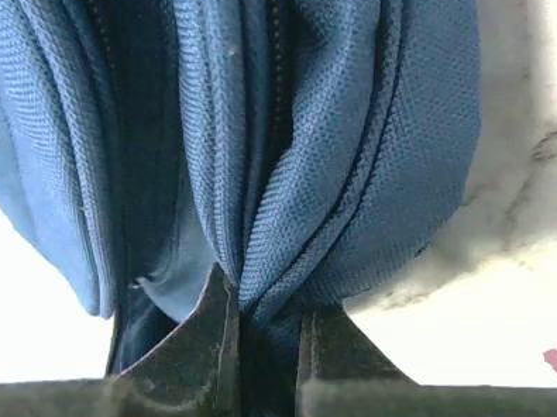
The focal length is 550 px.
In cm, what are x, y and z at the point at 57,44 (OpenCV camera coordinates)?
(-4.7, -3.5, 12.0)

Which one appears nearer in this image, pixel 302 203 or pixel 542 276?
pixel 302 203

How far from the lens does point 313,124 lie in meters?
0.098

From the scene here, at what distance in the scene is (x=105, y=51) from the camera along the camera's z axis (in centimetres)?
12.8

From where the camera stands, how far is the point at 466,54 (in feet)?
0.331

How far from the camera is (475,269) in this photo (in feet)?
0.494

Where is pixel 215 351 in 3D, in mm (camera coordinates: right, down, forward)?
(-10, 23, 90)

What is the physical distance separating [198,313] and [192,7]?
0.184 feet

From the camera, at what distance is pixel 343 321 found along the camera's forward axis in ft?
0.338

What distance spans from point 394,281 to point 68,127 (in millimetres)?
112

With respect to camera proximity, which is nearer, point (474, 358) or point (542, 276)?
point (542, 276)

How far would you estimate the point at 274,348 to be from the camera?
4.55 inches

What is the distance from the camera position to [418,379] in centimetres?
20.3

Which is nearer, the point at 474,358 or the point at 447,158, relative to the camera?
the point at 447,158

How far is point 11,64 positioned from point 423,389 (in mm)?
128

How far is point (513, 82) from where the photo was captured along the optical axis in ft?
0.378

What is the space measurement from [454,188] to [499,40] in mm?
33

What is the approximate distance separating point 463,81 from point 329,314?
0.168ft

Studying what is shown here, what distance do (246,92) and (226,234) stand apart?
2.9cm

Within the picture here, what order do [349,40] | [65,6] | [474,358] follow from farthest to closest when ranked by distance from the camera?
[474,358], [65,6], [349,40]

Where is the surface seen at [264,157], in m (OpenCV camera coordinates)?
(-0.003, -0.010, 0.108)

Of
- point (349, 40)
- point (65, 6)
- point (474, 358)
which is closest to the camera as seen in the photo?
point (349, 40)

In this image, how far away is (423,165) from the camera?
0.106 metres
